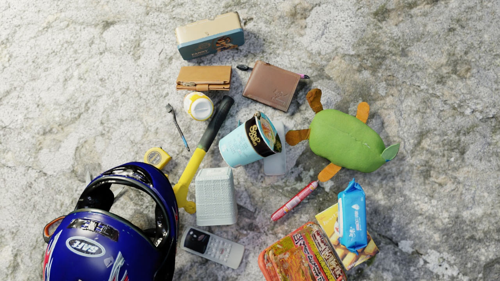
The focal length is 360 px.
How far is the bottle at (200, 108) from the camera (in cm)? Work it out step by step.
Opposite edges: (183, 106), (213, 106)
Real span across the line of sight: about 7.4 cm
Span in pixels = 213 - 183 = 30 px
Depth = focal length * real span / span in pixels = 360 * 7.4 / 30 = 88.8 cm
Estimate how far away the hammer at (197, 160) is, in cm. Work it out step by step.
Opposite edges: (225, 95), (184, 209)
Real span across the line of sight: about 29.2 cm
Span in pixels = sqrt((225 - 184)^2 + (209 - 95)^2) = 121 px
Depth = focal length * real span / span in pixels = 360 * 29.2 / 121 = 86.9 cm
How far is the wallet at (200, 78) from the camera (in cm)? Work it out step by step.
Opposite edges: (177, 78), (230, 78)
Real span across the line of sight: about 13.4 cm
Span in pixels = 230 - 177 = 53 px
Depth = focal length * real span / span in pixels = 360 * 13.4 / 53 = 91.0 cm
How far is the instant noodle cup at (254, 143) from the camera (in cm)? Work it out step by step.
Opposite edges: (220, 152), (275, 128)
Real span across the line of sight: about 14.1 cm
Span in pixels = sqrt((275 - 220)^2 + (152 - 128)^2) = 60 px
Depth = focal length * real span / span in pixels = 360 * 14.1 / 60 = 84.6 cm
